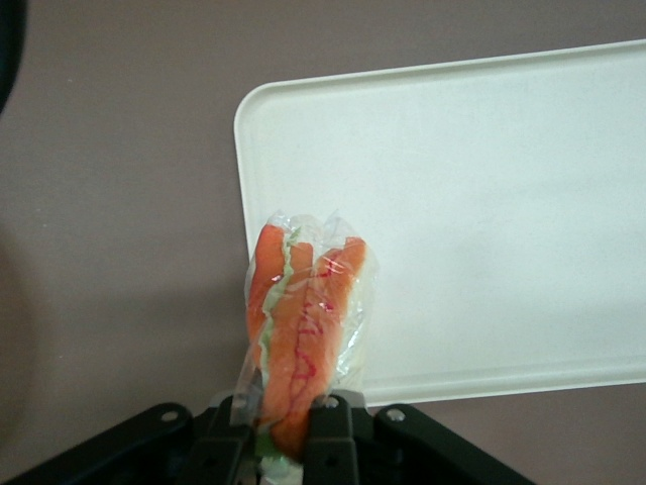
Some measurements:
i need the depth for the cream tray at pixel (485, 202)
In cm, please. 31.4 cm
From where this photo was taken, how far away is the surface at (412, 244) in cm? 31.9 cm
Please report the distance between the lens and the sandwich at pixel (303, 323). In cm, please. 13.7 cm
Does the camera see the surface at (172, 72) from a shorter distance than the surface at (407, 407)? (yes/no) No
